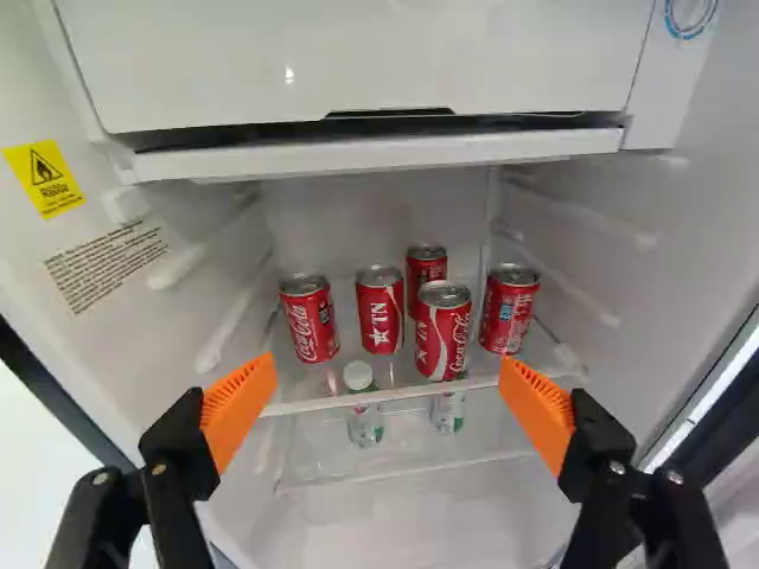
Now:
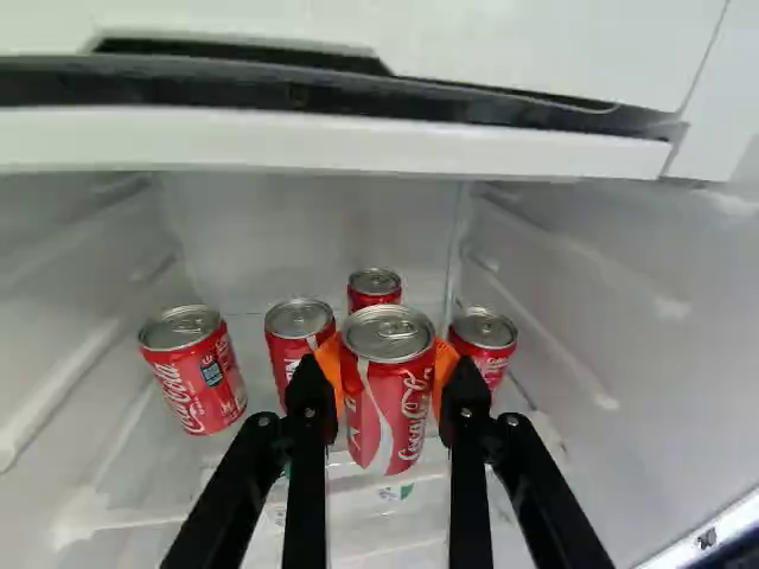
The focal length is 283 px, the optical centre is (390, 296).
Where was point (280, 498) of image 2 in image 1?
[375, 397]
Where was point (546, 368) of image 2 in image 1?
[566, 308]
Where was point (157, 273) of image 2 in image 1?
[265, 258]
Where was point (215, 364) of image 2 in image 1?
[326, 309]
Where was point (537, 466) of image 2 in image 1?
on the gripper
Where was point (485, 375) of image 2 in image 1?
[516, 308]
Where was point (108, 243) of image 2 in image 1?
[244, 234]
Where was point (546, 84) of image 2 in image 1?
[535, 108]
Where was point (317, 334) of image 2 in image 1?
[393, 285]
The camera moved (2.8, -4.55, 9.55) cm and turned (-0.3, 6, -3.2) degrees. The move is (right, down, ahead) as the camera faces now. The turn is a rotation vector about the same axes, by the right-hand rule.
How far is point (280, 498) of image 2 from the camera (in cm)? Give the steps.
In image 1: (375, 397)
Lens distortion: small
With the camera's turn undone = (375, 397) rotated by (0.3, -6, 3.2) degrees = (339, 395)
Parallax in y = 395 − 498 = -103 px
Pixels from centre = 395 − 296 = 99 px
Depth = (focal length × move down − pixels from centre × move ahead) / parallax = (283 × (-4.55) − 99 × 9.55) / (-103) = (-1287.65 − 945.45) / (-103) = -2233.1 / (-103) = 21.7 cm
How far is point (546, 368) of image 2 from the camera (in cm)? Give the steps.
In image 1: (566, 308)
Lens distortion: small
With the camera's turn undone = (566, 308) rotated by (0.3, -6, 3.2) degrees = (526, 314)
Parallax in y = 314 − 368 = -54 px
Pixels from centre = 314 − 296 = 18 px
Depth = (focal length × move down − pixels from centre × move ahead) / parallax = (283 × (-4.55) − 18 × 9.55) / (-54) = (-1287.65 − 171.9) / (-54) = -1459.55 / (-54) = 27.0 cm
